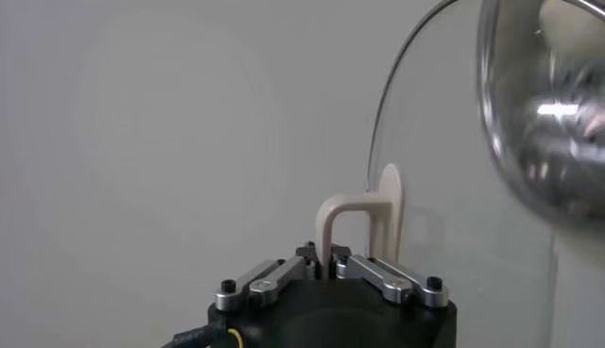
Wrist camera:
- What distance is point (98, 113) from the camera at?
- Roughly 59.7 centimetres.
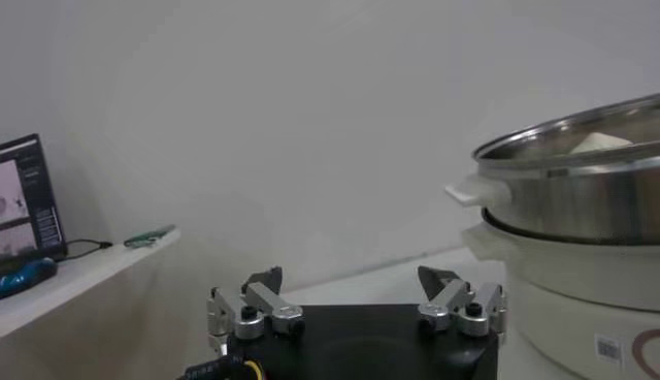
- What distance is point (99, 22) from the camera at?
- Roughly 68.8 centimetres.
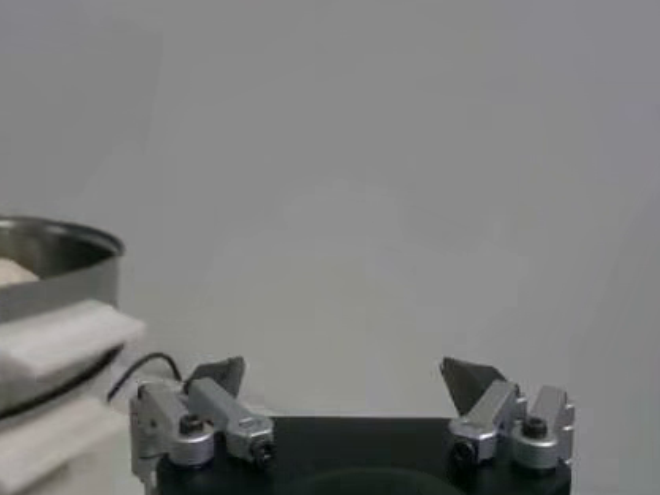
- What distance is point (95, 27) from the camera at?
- Roughly 65.4 centimetres.
